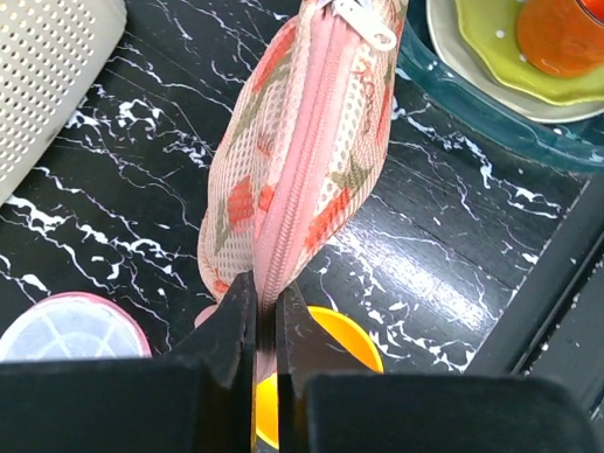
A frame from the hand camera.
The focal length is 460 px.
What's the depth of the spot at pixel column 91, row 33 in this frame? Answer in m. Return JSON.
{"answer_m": 0.377}
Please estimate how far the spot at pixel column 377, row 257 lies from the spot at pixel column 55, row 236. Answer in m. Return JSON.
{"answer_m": 0.298}
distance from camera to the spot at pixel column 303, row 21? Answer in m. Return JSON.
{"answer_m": 0.132}
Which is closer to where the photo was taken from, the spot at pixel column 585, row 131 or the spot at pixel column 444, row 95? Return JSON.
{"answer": "spot at pixel column 444, row 95"}
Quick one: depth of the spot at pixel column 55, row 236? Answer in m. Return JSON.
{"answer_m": 0.412}
